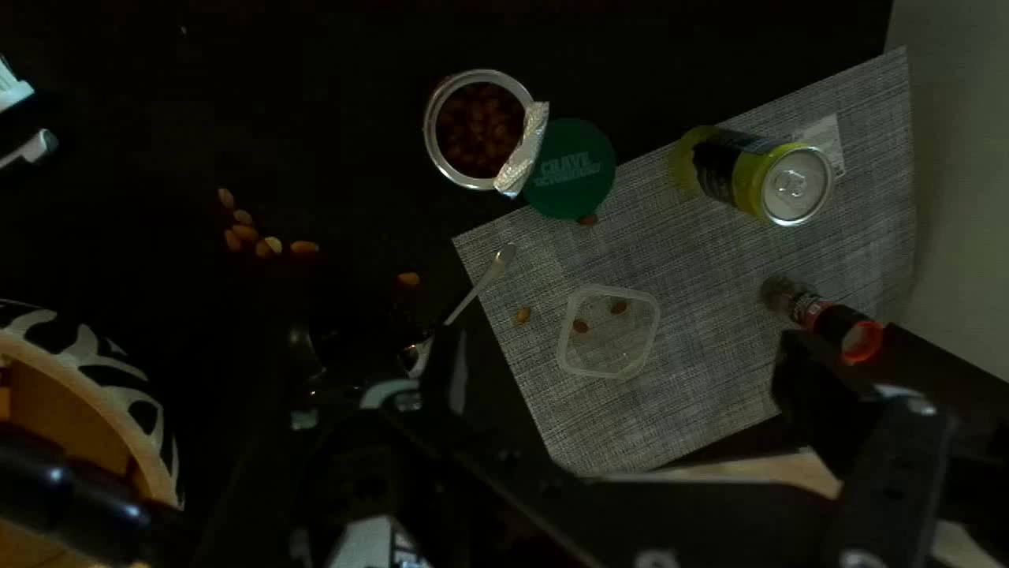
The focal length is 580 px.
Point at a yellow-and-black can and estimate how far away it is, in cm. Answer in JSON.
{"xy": [745, 175], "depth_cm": 39.9}
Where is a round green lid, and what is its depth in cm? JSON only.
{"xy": [571, 166], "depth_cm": 48.9}
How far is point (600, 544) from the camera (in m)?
0.07
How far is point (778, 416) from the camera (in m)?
0.64
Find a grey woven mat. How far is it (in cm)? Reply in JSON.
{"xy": [709, 323], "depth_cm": 58.1}
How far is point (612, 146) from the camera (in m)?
0.50
